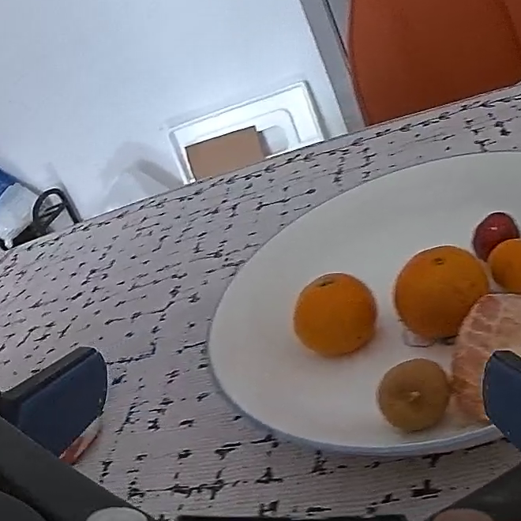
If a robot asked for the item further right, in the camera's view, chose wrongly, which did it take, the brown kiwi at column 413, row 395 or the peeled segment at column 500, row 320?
the brown kiwi
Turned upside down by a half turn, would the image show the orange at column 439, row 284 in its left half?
yes
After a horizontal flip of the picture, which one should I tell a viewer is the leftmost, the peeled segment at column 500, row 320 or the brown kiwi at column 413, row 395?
the peeled segment
